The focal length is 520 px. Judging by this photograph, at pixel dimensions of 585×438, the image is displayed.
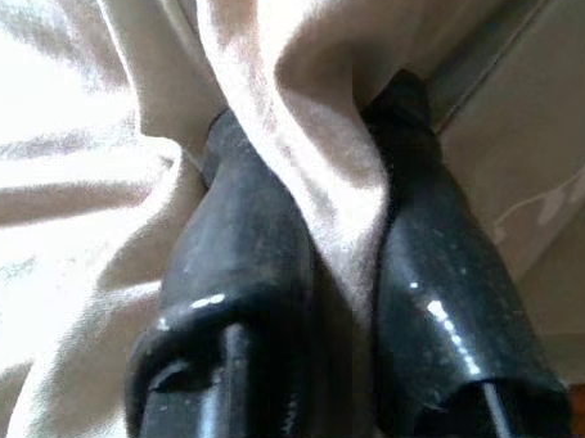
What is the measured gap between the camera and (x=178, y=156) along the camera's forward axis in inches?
3.61

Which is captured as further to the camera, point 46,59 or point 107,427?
point 46,59

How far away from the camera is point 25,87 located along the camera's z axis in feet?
0.351

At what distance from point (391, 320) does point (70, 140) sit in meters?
0.078

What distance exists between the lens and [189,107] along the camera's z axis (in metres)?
0.089

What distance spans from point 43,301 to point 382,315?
72 mm

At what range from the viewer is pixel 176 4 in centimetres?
8.0

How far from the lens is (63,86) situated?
0.104m

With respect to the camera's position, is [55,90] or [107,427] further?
[55,90]

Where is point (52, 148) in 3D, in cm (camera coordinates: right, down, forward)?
(-4.8, -1.4, 10.4)

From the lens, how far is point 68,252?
9.9cm

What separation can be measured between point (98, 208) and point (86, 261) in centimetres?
1.0

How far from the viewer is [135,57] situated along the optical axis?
0.086m

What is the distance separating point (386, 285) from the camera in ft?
0.180

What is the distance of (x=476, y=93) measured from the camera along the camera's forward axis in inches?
3.44

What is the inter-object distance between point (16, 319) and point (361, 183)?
78mm

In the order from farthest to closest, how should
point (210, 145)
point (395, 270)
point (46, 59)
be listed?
point (46, 59) → point (210, 145) → point (395, 270)

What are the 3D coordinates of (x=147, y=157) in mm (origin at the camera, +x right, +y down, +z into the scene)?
(-27, -11, 96)

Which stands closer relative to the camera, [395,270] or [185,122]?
[395,270]

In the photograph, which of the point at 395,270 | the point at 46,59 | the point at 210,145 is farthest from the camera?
the point at 46,59

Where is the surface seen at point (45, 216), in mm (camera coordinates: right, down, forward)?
(-50, -1, 105)

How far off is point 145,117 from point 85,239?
2.6 cm
